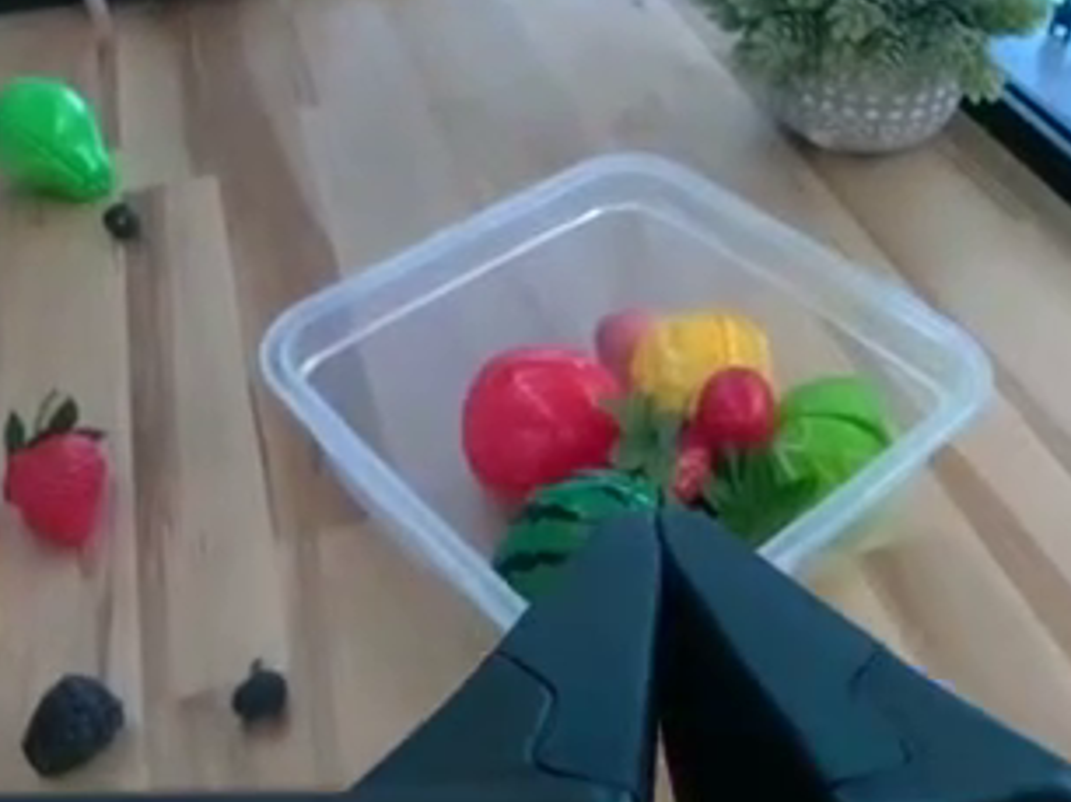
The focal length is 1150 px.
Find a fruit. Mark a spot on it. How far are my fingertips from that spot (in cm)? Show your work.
Where the fingertips would meet: pixel (660, 558), depth ≈ 10.9 cm
Fruit: pixel (540, 429), depth ≈ 35.7 cm
Ahead = object depth - fingertip depth = 35.7 - 10.9 = 24.8 cm
Right of the fingertips ≈ -1.3 cm
Down from the fingertips ≈ 0.2 cm
Straight-line distance = sqrt(ahead^2 + right^2 + down^2) = sqrt(24.8^2 + (-1.3)^2 + 0.2^2) = 24.8 cm
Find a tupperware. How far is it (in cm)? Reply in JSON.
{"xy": [610, 267], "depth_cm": 47.4}
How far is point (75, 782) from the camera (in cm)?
31.7
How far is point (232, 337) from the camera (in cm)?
45.4
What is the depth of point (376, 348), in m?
0.447
